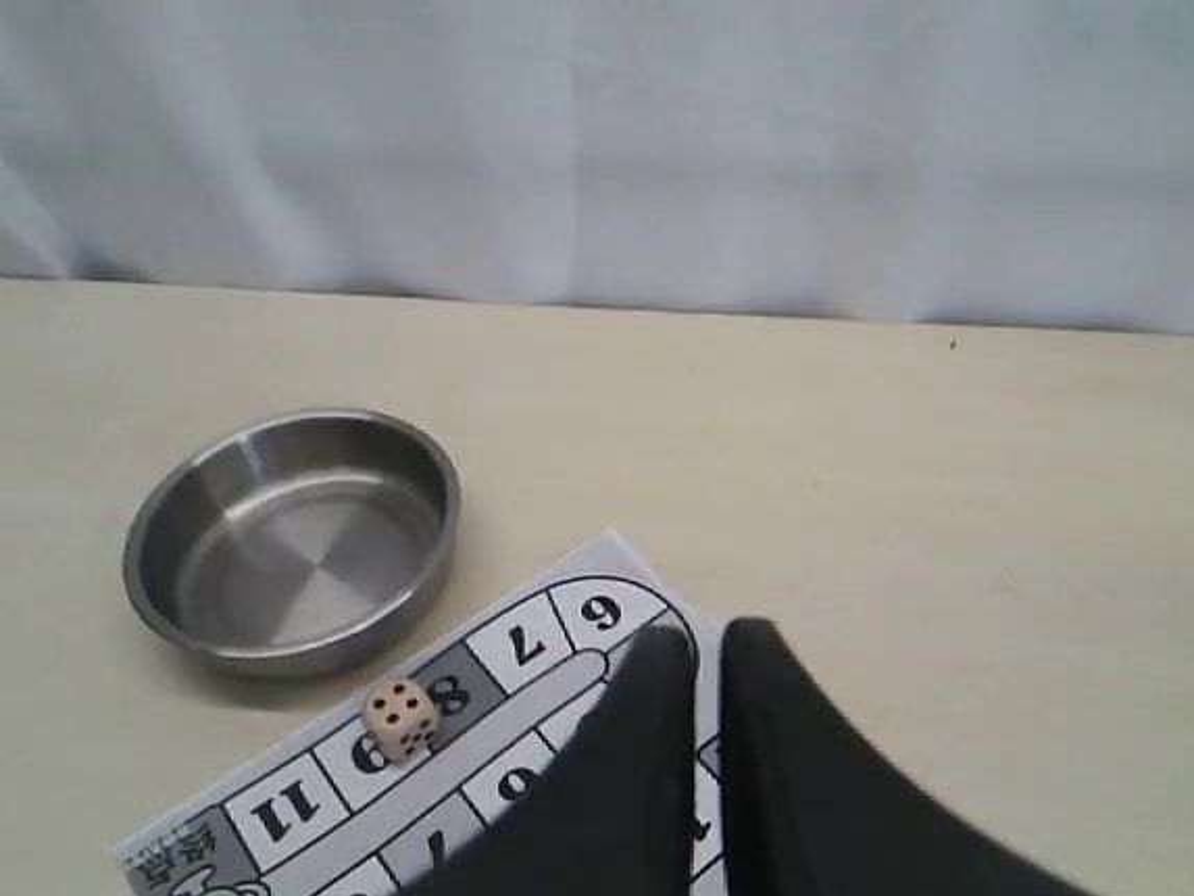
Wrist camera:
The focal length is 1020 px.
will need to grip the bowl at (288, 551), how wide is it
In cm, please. 18.0 cm.
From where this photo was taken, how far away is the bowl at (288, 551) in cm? 61.3 cm.
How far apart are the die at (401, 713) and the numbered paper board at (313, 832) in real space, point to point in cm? 6.7 cm.
